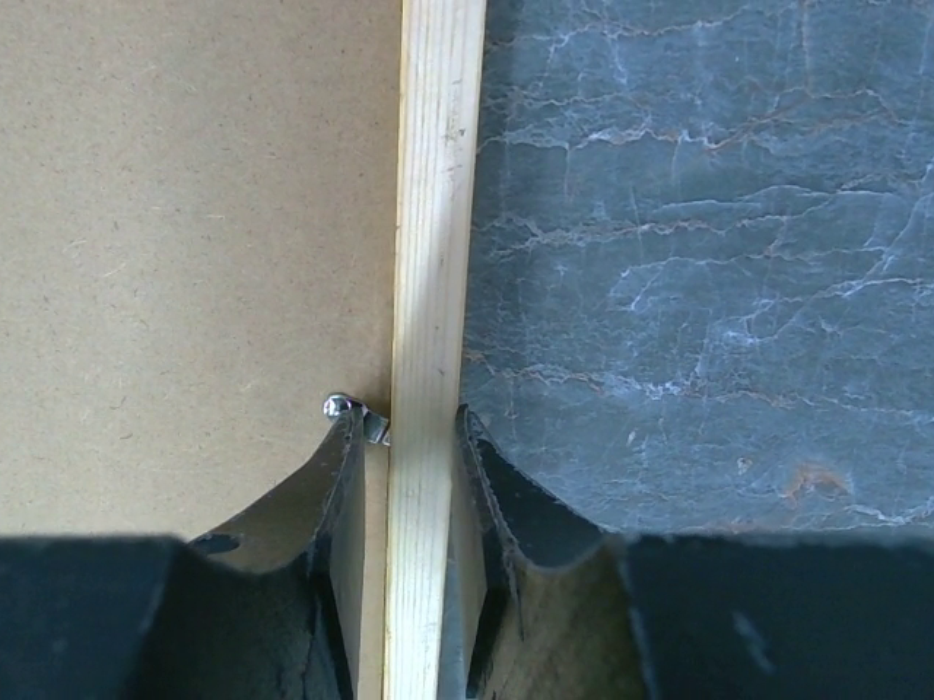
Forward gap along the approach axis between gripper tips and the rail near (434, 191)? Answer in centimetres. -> 2.1 centimetres.
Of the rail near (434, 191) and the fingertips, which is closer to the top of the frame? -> The rail near (434, 191).
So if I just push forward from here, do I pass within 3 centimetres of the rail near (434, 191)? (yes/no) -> No.
